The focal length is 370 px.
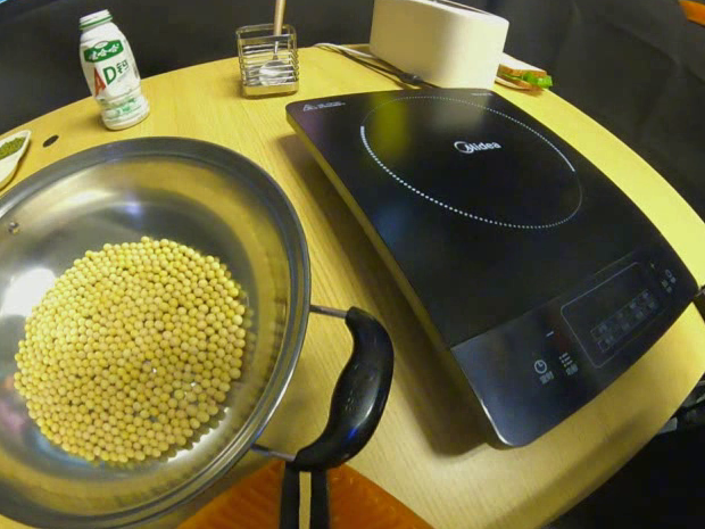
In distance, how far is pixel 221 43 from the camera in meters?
0.58

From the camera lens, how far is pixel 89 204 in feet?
0.75

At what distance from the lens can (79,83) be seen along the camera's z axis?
1.562 feet

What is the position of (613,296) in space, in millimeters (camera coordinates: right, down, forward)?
(191, 20, 213)

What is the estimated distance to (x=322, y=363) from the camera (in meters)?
0.22

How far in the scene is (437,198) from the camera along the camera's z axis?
0.25m

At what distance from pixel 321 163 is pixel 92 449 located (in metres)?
0.28

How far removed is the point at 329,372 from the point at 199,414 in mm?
84

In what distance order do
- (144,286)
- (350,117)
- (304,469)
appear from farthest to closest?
(350,117)
(144,286)
(304,469)

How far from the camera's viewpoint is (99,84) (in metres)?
0.32

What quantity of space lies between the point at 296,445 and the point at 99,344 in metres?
0.15

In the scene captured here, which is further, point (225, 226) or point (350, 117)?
point (350, 117)

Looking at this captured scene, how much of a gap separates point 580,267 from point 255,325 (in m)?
0.23

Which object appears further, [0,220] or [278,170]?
[278,170]

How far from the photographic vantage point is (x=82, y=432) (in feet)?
0.50

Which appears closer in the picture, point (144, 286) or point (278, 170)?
point (144, 286)

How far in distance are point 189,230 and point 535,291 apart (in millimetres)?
240

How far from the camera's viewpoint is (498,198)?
257mm

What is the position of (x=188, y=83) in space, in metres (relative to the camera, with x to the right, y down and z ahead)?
(-0.253, -0.345, 0.484)

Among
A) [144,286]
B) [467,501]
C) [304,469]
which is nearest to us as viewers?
[304,469]

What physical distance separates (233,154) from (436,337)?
0.578 ft

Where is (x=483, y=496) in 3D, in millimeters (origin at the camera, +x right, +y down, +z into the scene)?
(87, 156, 169)

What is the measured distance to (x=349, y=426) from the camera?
0.11 m
